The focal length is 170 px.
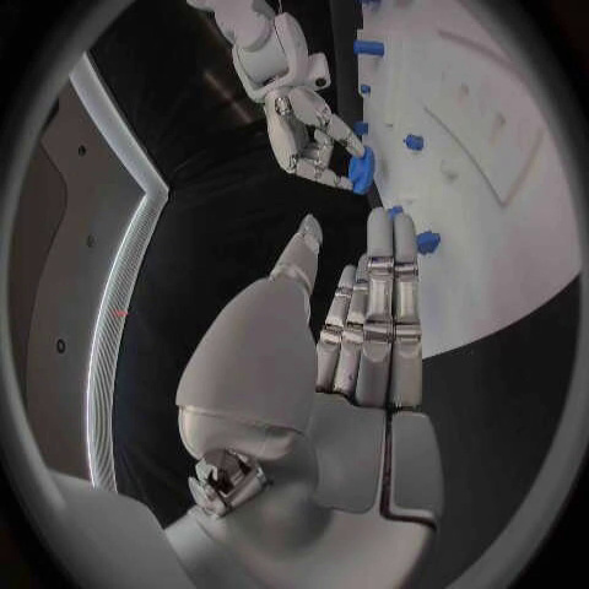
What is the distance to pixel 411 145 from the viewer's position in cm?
12.6

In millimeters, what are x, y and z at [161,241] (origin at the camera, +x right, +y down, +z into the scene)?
(-1271, -395, 1245)

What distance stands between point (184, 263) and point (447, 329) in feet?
4.406

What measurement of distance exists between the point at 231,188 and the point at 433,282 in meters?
1.407

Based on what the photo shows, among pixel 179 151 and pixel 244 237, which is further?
pixel 179 151

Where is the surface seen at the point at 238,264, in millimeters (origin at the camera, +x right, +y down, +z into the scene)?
(-332, -134, 916)

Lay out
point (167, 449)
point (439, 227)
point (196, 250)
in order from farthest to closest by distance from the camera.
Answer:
1. point (196, 250)
2. point (167, 449)
3. point (439, 227)

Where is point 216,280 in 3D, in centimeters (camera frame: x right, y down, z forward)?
(-47.1, -6.3, 91.9)

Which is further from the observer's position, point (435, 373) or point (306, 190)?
point (306, 190)

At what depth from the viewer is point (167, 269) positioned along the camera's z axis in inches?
42.47

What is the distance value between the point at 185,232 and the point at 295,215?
93.1cm

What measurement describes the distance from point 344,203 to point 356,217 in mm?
118

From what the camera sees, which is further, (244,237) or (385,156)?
(244,237)

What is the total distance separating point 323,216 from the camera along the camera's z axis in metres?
0.881

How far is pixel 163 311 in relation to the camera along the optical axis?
938mm

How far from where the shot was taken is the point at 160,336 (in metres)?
0.867

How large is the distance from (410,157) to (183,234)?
4.910 feet

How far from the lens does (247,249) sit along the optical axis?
36.74 inches

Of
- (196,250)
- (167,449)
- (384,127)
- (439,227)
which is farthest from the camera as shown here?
(196,250)

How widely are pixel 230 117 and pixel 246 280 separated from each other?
116.6 cm

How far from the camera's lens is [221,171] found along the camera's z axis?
4.382 feet

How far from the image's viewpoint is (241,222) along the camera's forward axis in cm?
101.8

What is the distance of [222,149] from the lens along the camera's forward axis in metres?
1.278
